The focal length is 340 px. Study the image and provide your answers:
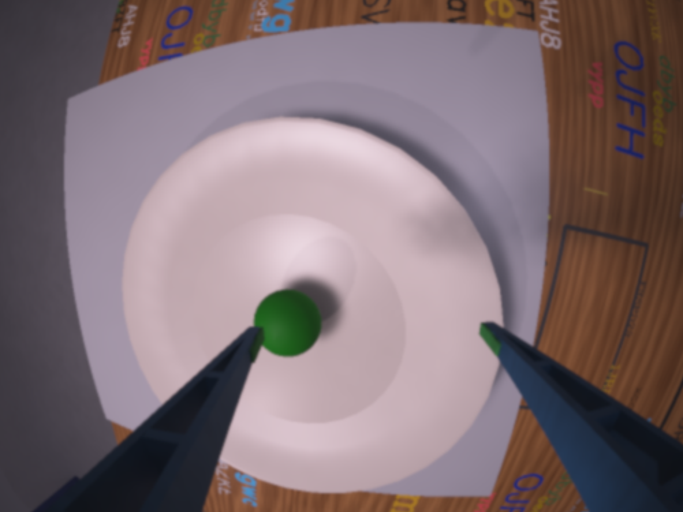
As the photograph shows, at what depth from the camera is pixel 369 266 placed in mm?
201

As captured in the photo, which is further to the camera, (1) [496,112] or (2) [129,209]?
(2) [129,209]

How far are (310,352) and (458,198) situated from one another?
0.13 meters

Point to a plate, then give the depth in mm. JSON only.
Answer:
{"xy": [364, 280], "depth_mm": 203}

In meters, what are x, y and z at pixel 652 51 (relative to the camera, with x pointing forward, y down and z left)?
(0.138, -0.142, -0.216)

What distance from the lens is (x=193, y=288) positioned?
228 millimetres

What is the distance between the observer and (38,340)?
4.221 ft

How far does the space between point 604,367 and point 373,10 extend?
285mm

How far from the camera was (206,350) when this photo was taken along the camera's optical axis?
0.24 meters

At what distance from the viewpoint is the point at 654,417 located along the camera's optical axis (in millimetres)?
178

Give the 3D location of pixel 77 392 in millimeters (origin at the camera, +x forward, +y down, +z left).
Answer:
(1269, 687, 1322)

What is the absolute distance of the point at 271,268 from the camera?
213 millimetres

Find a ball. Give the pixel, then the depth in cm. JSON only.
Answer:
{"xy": [288, 322], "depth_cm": 17.6}

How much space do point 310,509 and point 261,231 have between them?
25.4cm

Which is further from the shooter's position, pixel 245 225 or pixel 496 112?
pixel 245 225

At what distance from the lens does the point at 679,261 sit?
159 millimetres

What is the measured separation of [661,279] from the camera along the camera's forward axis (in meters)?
0.17

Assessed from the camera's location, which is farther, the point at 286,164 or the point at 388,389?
the point at 388,389

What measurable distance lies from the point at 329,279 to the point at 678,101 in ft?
0.92
